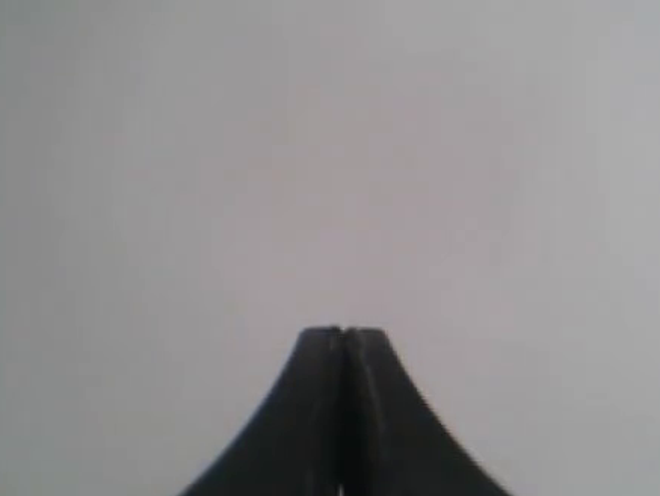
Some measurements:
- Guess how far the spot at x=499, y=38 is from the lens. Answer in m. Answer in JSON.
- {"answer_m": 0.563}
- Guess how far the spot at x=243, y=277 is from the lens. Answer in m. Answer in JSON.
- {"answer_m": 0.564}
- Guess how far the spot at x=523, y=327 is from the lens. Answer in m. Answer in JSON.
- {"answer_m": 0.570}
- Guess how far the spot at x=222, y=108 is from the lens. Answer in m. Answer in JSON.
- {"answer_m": 0.560}
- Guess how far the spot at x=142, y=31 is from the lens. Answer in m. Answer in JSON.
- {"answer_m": 0.556}
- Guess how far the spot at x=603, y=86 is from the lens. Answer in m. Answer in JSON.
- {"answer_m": 0.565}
